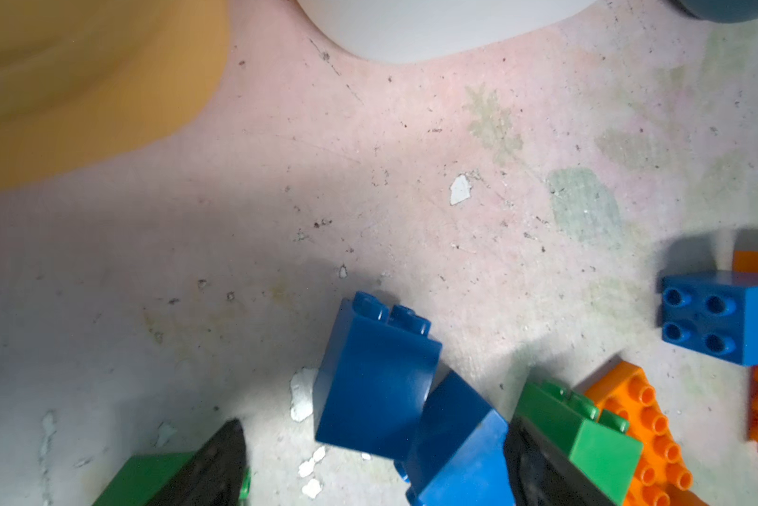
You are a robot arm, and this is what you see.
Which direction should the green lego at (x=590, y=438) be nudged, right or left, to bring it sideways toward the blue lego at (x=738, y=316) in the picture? right
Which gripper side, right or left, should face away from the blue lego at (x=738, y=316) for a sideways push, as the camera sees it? left
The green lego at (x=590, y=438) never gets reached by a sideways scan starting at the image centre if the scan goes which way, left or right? left
